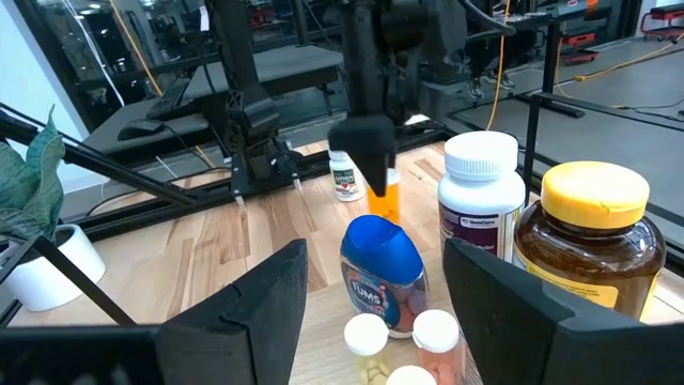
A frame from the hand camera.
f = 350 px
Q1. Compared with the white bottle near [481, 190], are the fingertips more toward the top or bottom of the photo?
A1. The fingertips are nearer the bottom of the photo than the white bottle near [481, 190].

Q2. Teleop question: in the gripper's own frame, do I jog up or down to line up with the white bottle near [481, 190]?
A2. For pointing at the white bottle near [481, 190], the required vertical shift in the gripper's frame is down.

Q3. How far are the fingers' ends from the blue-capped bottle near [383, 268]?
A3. Around 5.0 inches, I'd say.

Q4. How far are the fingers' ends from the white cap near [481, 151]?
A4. Around 6.4 inches, I'd say.

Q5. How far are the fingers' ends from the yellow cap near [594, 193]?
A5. Around 4.9 inches, I'd say.

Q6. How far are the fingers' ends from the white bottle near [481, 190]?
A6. Around 6.2 inches, I'd say.

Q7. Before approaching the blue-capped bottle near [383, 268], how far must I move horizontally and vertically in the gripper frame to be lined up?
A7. Shift 0.5 inches to the right and 2.9 inches down.

